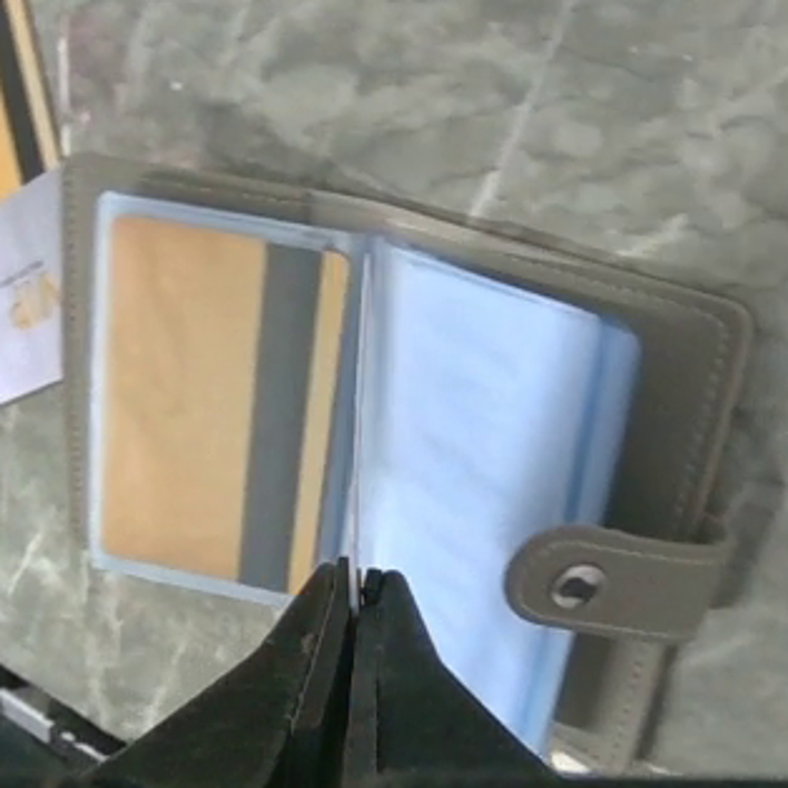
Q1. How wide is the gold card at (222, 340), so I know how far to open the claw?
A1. 56 millimeters or so.

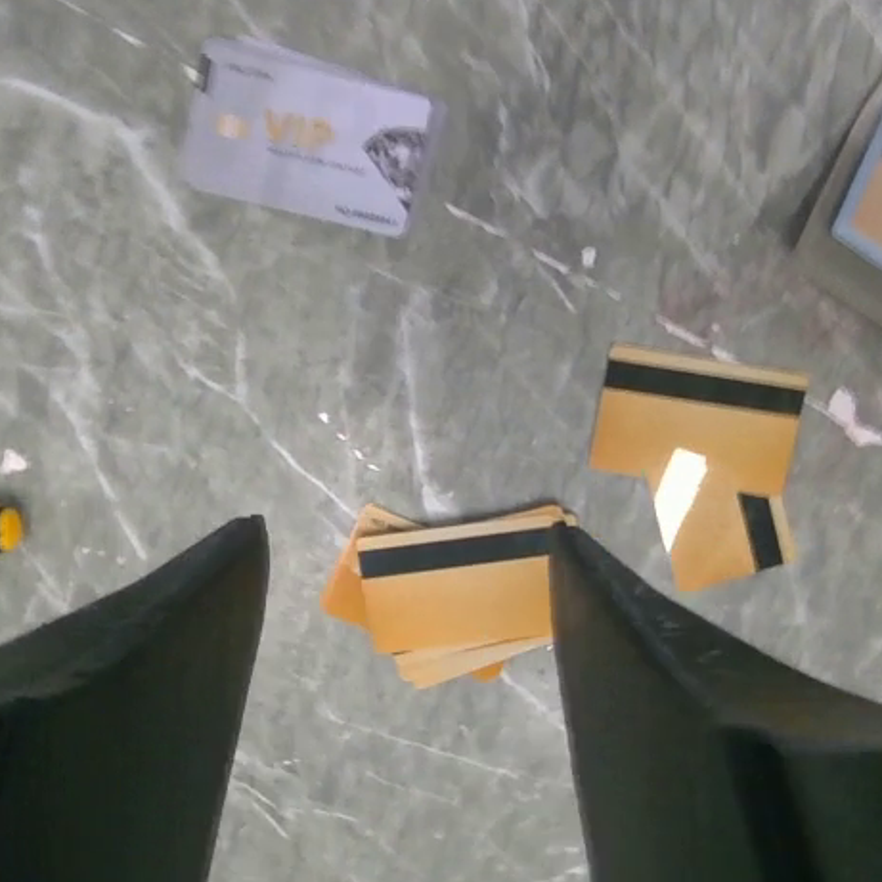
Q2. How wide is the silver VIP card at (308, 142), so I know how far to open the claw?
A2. 57 millimeters or so.

